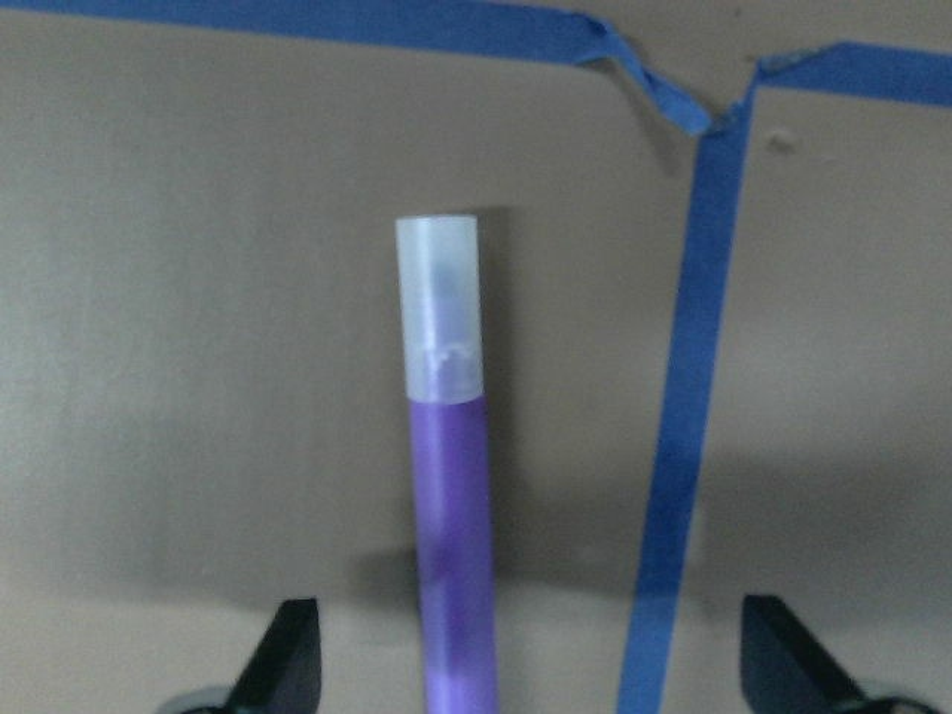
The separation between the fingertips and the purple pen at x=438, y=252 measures 3.4 inches.
